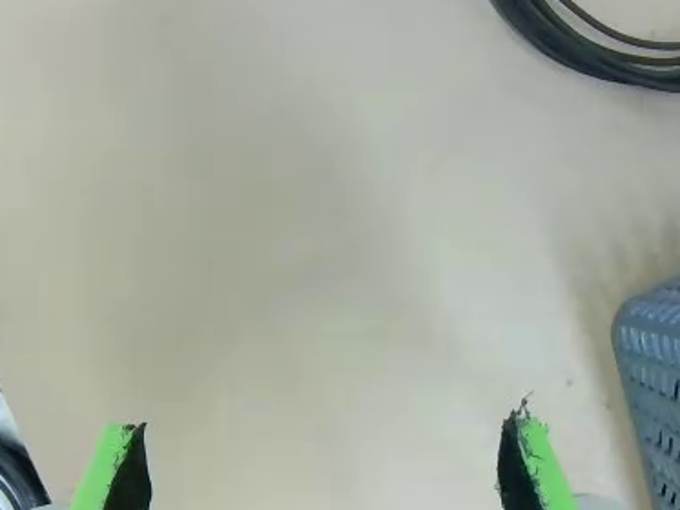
Determine whether the spot at (190, 341) is located at a distance greater than 230 mm from the camera. (yes/no)
yes

What's the depth to the spot at (334, 323)? Tell me briefly.
Depth: 315 mm.

How far is the spot at (334, 323) from the spot at (498, 20)? Tell me briefly.
About 171 mm apart.

camera to the spot at (642, 263) distance pls
Tell me briefly.
I'd estimate 314 mm.

